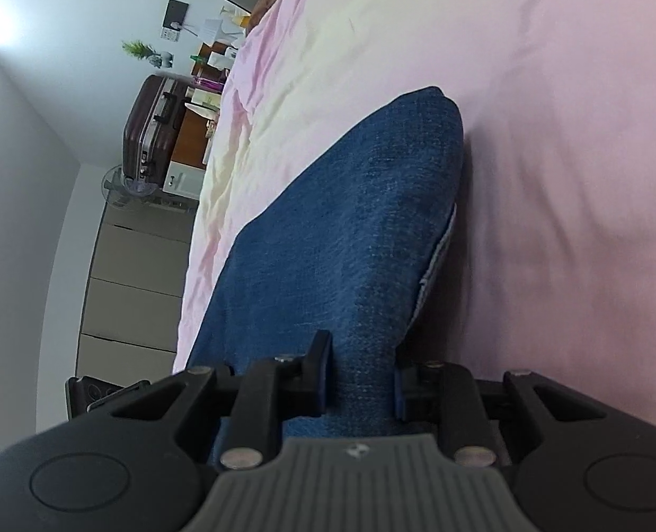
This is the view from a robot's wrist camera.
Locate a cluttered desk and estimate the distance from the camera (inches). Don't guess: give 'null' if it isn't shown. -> (205, 69), 58 in
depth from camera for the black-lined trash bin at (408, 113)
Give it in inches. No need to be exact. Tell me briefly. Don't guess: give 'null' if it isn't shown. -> null
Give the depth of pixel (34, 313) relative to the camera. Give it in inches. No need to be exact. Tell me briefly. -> Somewhere near 90 in.
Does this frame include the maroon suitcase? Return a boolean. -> True
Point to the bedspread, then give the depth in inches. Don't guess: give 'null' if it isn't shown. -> (603, 106), 4 in
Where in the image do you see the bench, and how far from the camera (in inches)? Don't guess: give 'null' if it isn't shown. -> null
